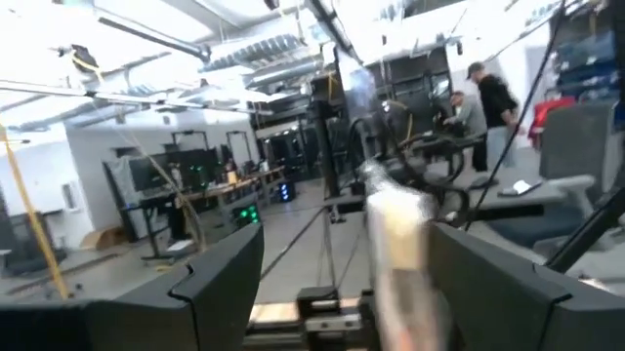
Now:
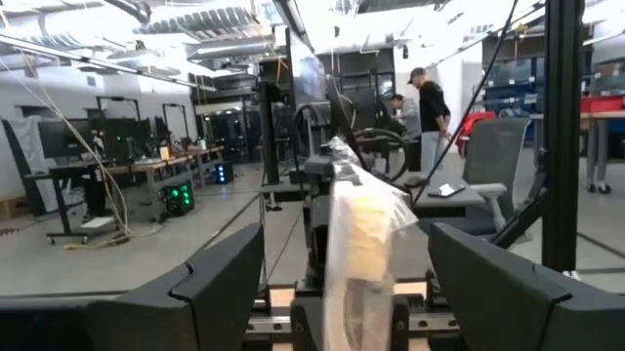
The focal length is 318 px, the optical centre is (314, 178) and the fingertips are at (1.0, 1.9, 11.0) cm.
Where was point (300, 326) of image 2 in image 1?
[368, 322]
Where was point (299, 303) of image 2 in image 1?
[365, 302]
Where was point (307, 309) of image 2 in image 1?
[371, 306]
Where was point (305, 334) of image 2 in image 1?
[372, 329]
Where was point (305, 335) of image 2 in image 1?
[372, 330]
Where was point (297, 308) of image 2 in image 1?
[363, 306]
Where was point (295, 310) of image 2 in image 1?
[362, 308]
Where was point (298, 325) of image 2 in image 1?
[367, 321]
